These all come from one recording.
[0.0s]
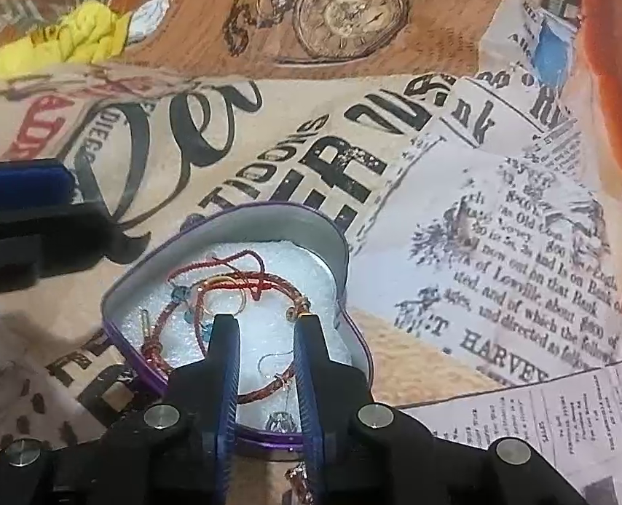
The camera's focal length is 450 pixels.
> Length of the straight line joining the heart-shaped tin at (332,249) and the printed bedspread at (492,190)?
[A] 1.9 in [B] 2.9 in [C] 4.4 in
[C]
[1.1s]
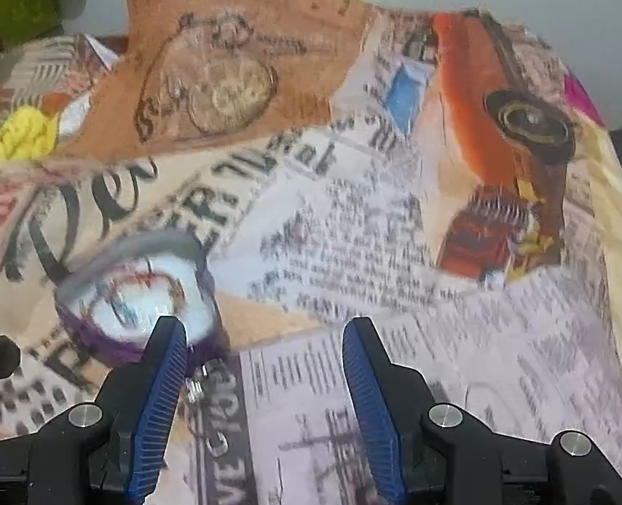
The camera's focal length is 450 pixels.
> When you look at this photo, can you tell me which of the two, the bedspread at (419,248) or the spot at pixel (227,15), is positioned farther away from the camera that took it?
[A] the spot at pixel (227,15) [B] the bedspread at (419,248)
[A]
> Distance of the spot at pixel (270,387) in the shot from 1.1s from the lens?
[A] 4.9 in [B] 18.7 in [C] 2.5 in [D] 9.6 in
[D]
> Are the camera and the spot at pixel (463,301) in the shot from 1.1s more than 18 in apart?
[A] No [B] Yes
[A]
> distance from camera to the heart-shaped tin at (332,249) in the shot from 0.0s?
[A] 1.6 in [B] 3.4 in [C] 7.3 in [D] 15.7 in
[C]
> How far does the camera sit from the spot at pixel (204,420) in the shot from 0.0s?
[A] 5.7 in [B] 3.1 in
[B]
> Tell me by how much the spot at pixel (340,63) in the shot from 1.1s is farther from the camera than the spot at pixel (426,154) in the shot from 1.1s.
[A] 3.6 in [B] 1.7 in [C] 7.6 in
[A]
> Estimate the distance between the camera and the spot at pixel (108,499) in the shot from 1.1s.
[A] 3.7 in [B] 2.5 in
[B]
